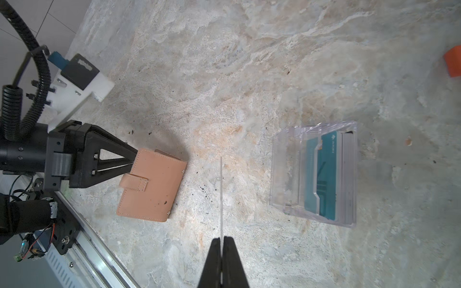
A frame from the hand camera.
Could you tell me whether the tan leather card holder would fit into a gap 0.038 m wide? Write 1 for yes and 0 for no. 0
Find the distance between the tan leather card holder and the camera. 0.257 m.
